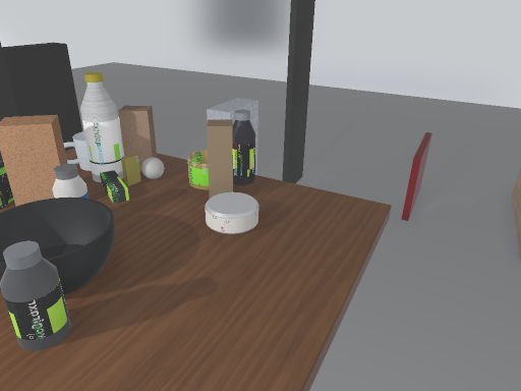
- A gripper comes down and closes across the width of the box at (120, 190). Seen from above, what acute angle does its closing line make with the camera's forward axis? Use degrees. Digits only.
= 58
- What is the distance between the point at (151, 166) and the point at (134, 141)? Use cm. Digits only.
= 7.1
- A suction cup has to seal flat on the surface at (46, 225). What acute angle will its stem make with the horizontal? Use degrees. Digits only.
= 19
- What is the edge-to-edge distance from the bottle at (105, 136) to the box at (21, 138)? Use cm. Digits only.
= 6.3
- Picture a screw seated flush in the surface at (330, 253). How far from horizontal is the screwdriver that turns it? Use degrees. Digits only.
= 90
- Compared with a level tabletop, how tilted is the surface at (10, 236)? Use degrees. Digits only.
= 73
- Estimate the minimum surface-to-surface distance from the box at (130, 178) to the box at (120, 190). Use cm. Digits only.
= 1.0
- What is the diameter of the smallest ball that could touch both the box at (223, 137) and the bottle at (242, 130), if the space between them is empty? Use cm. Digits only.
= 3.4
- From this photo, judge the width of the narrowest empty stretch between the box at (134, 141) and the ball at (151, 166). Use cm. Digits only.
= 1.0
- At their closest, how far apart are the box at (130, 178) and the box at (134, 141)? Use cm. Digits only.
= 4.0
